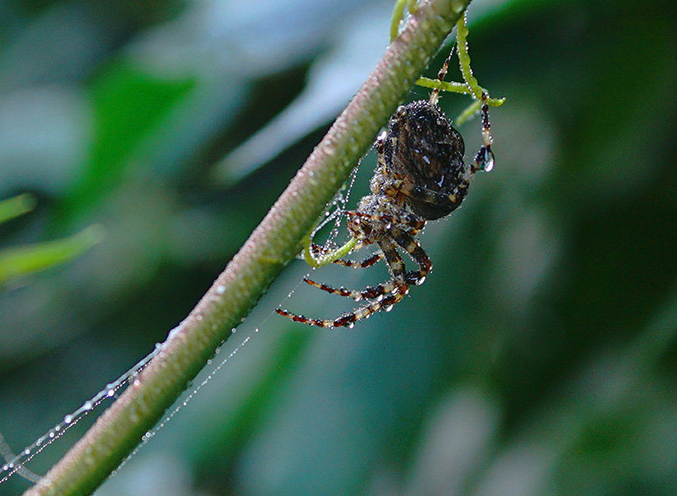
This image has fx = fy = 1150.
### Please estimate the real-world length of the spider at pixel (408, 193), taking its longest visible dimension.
0.029 m

